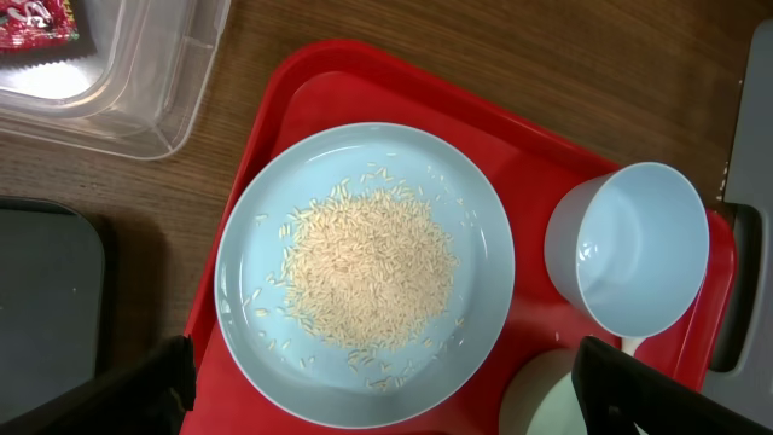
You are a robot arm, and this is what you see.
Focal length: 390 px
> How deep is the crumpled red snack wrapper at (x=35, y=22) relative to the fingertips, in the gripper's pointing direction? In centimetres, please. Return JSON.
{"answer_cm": 13.5}
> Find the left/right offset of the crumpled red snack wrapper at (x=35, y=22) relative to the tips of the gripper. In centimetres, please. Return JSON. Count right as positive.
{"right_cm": -16.6}
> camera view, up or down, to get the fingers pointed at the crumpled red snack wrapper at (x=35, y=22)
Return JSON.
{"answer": "up"}
